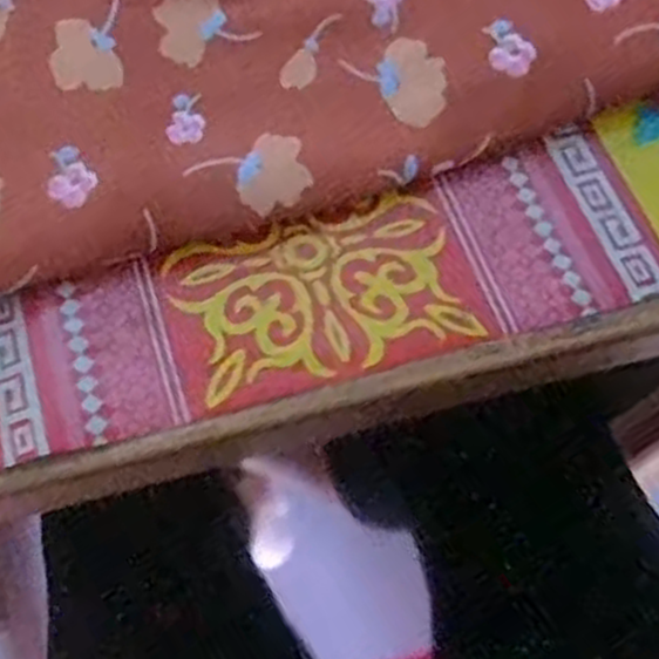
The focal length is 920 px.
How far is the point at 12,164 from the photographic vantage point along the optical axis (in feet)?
0.84

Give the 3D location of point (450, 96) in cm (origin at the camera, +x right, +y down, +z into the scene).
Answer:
(3.7, -7.3, 28.8)

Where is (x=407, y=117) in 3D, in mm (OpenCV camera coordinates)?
(24, -66, 287)

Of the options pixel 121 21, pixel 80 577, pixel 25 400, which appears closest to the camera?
pixel 25 400

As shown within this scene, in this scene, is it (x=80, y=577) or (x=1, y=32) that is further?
(x=80, y=577)

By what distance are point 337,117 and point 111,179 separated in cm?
7.4

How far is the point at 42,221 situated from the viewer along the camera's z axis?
0.829 feet

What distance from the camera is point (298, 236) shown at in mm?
280

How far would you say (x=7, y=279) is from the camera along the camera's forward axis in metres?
0.25

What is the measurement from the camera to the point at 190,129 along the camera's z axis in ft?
0.89

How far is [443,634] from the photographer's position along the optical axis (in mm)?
569

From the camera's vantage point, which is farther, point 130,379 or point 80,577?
point 80,577

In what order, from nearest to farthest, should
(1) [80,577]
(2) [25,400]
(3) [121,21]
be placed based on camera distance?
(2) [25,400], (3) [121,21], (1) [80,577]

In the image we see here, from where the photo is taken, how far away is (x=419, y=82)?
11.41 inches

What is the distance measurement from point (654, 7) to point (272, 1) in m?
0.12

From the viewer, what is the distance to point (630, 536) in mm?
575

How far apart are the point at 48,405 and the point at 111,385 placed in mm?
18

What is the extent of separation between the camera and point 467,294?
0.28 metres

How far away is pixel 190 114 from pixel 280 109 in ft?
0.10

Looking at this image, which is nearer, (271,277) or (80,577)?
(271,277)

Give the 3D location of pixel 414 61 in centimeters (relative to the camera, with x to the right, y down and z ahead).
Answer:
(2.7, -8.5, 29.2)

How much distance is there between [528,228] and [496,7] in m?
0.07
